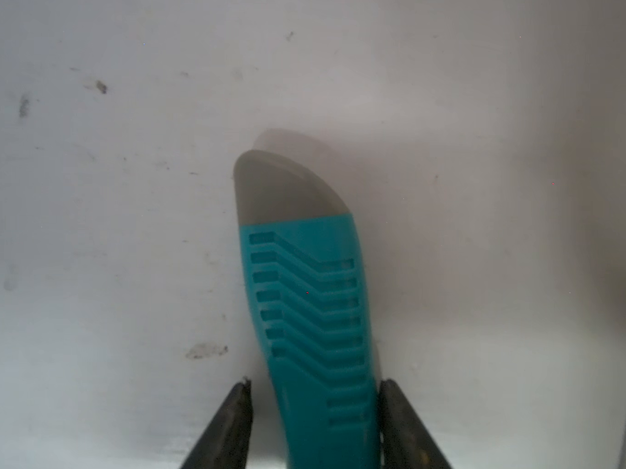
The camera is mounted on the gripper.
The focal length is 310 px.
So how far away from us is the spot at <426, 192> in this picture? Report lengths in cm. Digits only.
10.0
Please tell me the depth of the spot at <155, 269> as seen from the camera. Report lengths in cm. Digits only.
9.8
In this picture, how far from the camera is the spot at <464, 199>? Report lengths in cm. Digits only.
10.1
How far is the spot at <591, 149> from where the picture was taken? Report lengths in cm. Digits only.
10.2
